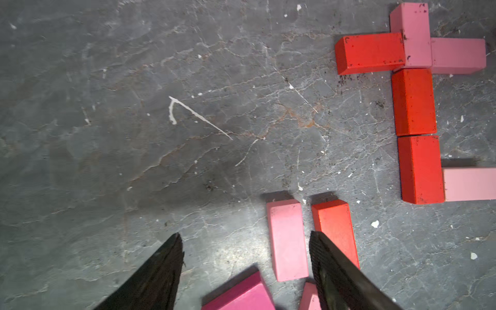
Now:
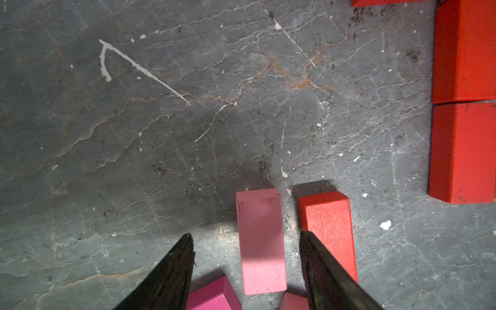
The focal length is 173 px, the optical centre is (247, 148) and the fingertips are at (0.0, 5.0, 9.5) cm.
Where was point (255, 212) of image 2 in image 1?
[281, 218]
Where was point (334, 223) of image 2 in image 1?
[339, 224]
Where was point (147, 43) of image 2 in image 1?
[203, 98]
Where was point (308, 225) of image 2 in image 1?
[321, 226]
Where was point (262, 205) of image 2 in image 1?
[285, 212]
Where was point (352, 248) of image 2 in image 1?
[353, 243]
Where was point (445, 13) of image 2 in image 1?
[397, 78]
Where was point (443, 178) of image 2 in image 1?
[410, 187]
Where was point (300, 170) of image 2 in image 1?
[311, 185]
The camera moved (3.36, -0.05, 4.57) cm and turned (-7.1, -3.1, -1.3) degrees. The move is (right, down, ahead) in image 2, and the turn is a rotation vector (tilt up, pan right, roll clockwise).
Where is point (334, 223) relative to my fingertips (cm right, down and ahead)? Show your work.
Match in image 1: (339, 224)
Lens distortion: small, but non-square pixels can throw off triangulation
Depth by eye ≈ 11.0 cm
Right of the camera ≈ 5.5 cm
Down from the camera ≈ 4.5 cm
Offset = (right, down, depth) - fingertips = (5.5, 4.5, 11.0) - (0.0, 5.0, 9.5) = (5.5, -0.5, 1.5) cm
Between the fingers? no
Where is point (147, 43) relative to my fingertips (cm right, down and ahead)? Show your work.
Match in image 1: (203, 98)
Lens distortion: small
Corrected for the turn = (203, 98) rotated by (7.1, 3.1, 1.3) degrees = (213, 74)
Disparity in x = 213 - 147 = 66 px
Pixels from centre = 213 - 247 = -34 px
Depth = (focal length · move right - pixels from centre · move ahead) / disparity = (173 · 3.36 - (-34) · 4.57) / 66 = (581.28 - (-155.38)) / 66 = 736.66 / 66 = 11.2 cm
Right of the camera ≈ -6.5 cm
Down from the camera ≈ -6.4 cm
Offset = (right, down, depth) - fingertips = (-6.5, -6.4, 11.2) - (0.0, 5.0, 9.5) = (-6.5, -11.4, 1.7) cm
Between the fingers? no
